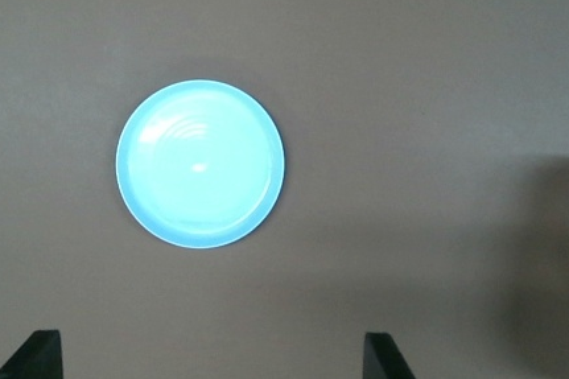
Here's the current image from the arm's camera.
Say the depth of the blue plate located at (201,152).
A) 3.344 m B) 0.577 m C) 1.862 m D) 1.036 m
B

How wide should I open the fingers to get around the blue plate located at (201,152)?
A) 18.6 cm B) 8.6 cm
A

